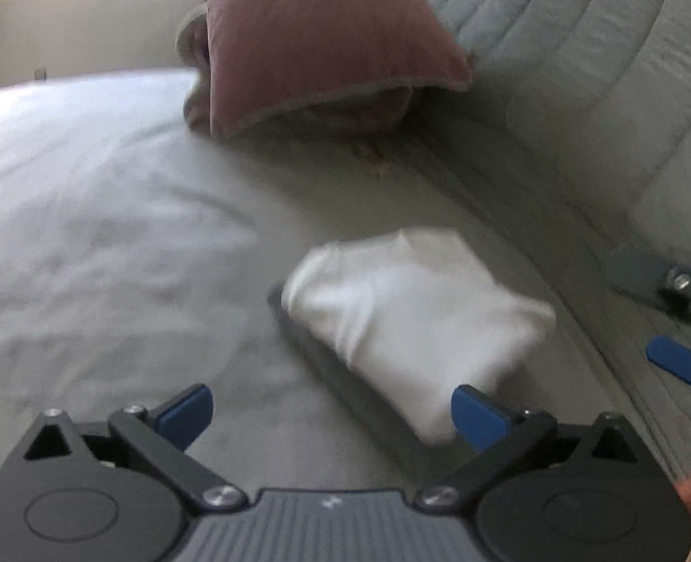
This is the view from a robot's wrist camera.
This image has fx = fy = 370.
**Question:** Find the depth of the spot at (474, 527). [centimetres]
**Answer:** 5.1

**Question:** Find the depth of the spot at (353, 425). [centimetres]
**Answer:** 25.9

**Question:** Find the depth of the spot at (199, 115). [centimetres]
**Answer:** 60.9

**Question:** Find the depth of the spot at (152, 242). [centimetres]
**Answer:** 35.0

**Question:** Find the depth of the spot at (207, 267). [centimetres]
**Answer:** 34.3

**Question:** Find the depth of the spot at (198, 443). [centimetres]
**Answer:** 21.7

